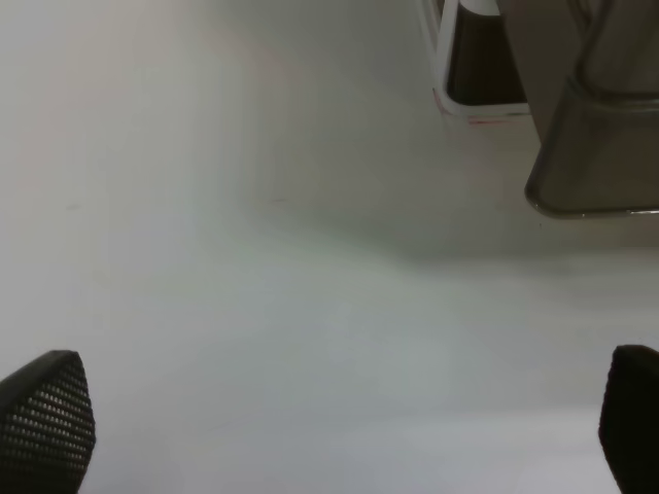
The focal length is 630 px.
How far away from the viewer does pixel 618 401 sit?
11.5 centimetres

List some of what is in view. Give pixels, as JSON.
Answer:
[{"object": "bare table", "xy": [258, 258]}]

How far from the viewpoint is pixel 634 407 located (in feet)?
0.36

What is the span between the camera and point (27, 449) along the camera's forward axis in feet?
0.32

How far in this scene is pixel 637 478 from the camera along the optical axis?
0.11 meters

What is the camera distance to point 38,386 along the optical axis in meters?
0.10
